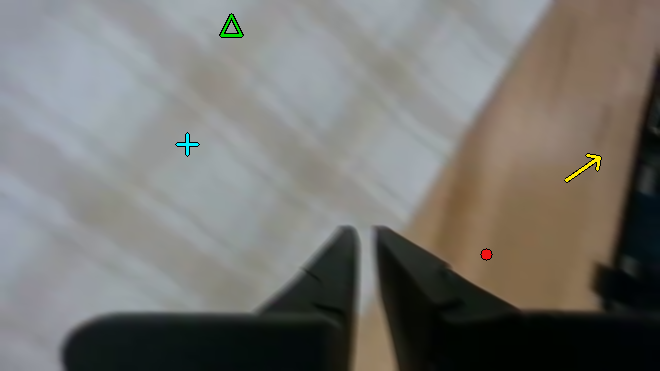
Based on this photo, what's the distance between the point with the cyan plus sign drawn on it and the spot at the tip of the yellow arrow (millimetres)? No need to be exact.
approx. 323 millimetres
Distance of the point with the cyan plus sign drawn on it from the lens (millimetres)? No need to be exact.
approx. 166 millimetres
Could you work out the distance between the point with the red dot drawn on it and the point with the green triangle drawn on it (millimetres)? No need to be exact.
approx. 219 millimetres
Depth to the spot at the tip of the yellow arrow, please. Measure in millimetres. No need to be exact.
approx. 283 millimetres
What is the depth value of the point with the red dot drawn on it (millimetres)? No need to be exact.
approx. 238 millimetres
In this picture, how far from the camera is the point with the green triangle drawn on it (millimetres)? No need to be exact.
approx. 172 millimetres
